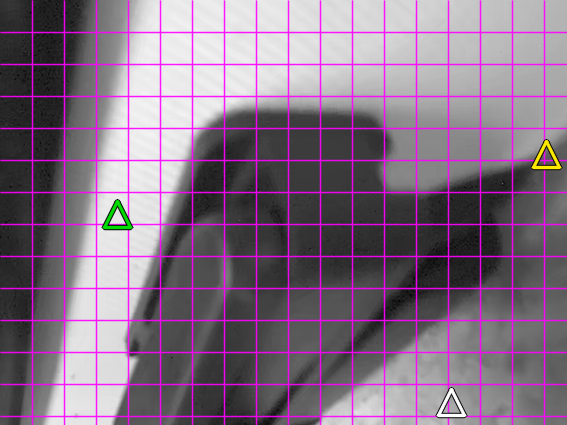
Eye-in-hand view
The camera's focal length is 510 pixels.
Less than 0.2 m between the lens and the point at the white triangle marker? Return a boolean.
True

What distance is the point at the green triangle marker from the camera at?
0.063 m from the camera.

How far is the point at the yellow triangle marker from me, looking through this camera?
That's 0.106 m.

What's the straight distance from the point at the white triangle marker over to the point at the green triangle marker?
approx 0.091 m

